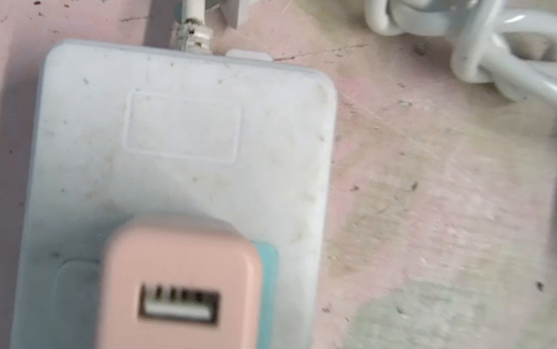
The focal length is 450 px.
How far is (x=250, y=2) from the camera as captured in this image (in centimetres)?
13.3

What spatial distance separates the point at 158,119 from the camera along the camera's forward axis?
4.29 inches

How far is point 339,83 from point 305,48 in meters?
0.01

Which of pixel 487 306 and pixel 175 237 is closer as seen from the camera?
pixel 175 237

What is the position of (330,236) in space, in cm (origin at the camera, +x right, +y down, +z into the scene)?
(1.5, 1.9, 15.0)

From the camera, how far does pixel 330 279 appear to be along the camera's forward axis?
0.491ft

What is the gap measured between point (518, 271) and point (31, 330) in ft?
0.49

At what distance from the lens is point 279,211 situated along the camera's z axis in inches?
4.56

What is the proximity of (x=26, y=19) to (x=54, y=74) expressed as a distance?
0.137ft

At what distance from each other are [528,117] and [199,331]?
5.38 inches

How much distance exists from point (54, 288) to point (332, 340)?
88 mm

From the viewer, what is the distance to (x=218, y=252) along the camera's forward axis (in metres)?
0.07

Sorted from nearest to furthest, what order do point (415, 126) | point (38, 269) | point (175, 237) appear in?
1. point (175, 237)
2. point (38, 269)
3. point (415, 126)

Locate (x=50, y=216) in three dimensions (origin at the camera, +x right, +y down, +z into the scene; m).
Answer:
(-0.057, 0.010, 0.104)

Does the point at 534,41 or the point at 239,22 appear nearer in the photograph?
the point at 239,22

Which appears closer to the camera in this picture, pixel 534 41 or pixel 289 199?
pixel 289 199

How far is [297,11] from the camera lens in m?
0.15

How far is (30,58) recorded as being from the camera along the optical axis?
13.0 cm

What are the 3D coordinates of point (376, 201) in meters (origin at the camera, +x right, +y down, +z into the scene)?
(0.030, 0.008, 0.152)

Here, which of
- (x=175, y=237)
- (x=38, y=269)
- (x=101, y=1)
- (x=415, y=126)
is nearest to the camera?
(x=175, y=237)

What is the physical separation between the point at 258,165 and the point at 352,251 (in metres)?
0.05

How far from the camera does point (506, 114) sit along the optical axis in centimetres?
16.1

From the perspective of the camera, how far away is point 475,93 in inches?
6.27
